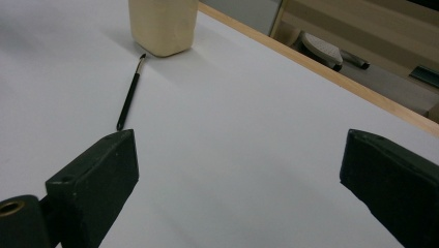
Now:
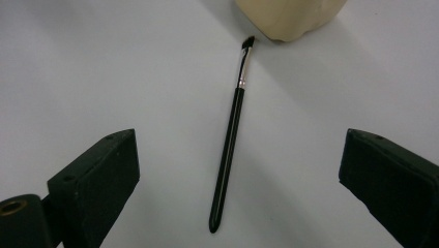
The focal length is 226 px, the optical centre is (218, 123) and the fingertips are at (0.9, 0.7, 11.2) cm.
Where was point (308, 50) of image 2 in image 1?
[178, 61]
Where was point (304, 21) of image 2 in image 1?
[170, 43]
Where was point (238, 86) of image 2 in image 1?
[135, 73]
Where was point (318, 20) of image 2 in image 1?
[178, 44]
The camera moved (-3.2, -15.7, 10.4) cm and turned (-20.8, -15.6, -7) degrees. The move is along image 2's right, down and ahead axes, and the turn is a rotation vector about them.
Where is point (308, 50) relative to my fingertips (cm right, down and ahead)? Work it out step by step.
Match in image 1: (178, 61)
Lens distortion: small
Without the rotation = (178, 61) rotated by (20.8, 15.6, 7) degrees = (254, -43)
Disparity in y = -43 - 50 = -93 px
Pixels from centre = -43 - 123 = -166 px
Depth = (focal length · move down - pixels from centre · move ahead) / disparity = (226 · (-15.7) - (-166) · 10.4) / (-93) = (-3548.2 - (-1726.4)) / (-93) = -1821.8 / (-93) = 19.6 cm
Right of the camera ≈ 7.8 cm
Down from the camera ≈ -6.5 cm
Offset = (right, down, depth) - fingertips = (7.8, -6.5, 19.6) - (0.9, 0.7, 11.2) = (6.9, -7.2, 8.4) cm
Would the fingertips close on that exact spot? no
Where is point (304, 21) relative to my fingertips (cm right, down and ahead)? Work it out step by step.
Match in image 1: (170, 43)
Lens distortion: small
Without the rotation = (170, 43) rotated by (20.8, 15.6, 7) degrees = (247, -69)
Disparity in y = -69 - 21 = -90 px
Pixels from centre = -69 - 123 = -192 px
Depth = (focal length · move down - pixels from centre · move ahead) / disparity = (226 · (-15.7) - (-192) · 10.4) / (-90) = (-3548.2 - (-1996.8)) / (-90) = -1551.4 / (-90) = 17.2 cm
Right of the camera = (x - centre x) · depth / focal length = (304 - 218) · 17.2 / 226 = 6.5 cm
Down from the camera = (y - centre y) · depth / focal length = (21 - 123) · 17.2 / 226 = -7.8 cm
Offset = (right, down, depth) - fingertips = (6.5, -7.8, 17.2) - (0.9, 0.7, 11.2) = (5.6, -8.5, 6.0) cm
Would the fingertips close on that exact spot? no
